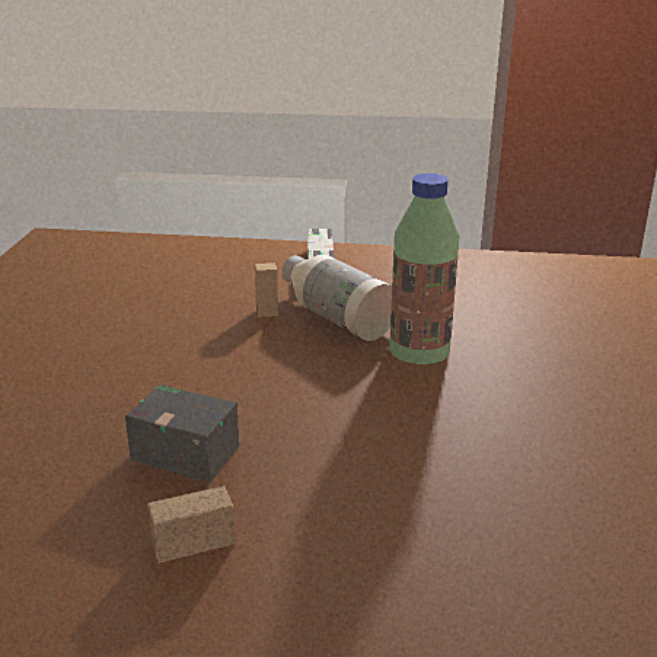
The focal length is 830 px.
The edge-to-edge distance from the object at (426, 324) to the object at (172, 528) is 10 inches.
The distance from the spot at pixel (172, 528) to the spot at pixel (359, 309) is 12 inches.
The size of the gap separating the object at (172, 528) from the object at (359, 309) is 10 inches.
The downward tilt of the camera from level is 28°.
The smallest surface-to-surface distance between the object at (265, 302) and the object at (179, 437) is 8 inches.
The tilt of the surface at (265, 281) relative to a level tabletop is 90°.
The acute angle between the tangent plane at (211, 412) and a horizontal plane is 0°.
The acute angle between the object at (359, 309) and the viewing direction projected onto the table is 40°.
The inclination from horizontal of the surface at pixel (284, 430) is 0°.
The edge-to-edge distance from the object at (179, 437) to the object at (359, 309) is 7 inches.
